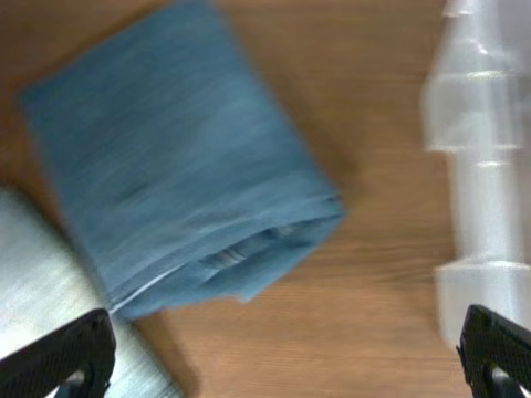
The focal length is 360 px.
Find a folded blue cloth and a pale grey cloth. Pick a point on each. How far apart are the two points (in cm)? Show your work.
Folded blue cloth: at (174, 189), depth: about 27.1 cm
Pale grey cloth: at (3, 289), depth: about 28.0 cm
Gap across the image: about 15.9 cm
Depth gap = 28.0 - 27.1 = 0.9 cm
Distance = sqrt(gap across the image^2 + depth gap^2) = sqrt(15.9^2 + 0.9^2) = 15.9 cm
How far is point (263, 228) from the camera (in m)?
0.272
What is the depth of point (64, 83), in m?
0.298
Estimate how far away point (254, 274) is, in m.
0.290
